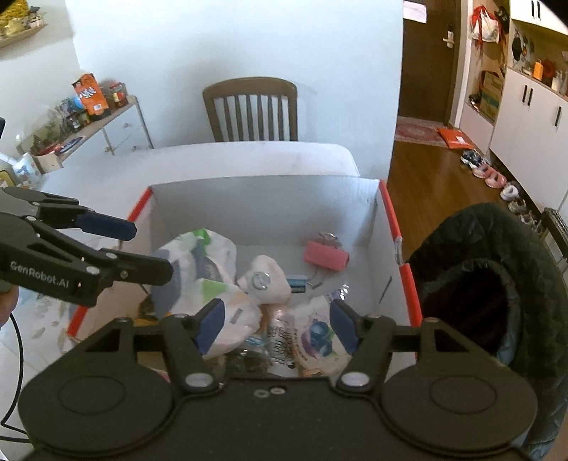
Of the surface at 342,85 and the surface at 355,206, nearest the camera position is the surface at 355,206.
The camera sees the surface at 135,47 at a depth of 35.2 inches.
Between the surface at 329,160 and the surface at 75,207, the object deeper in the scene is the surface at 329,160.
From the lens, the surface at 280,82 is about 37.2 inches away.
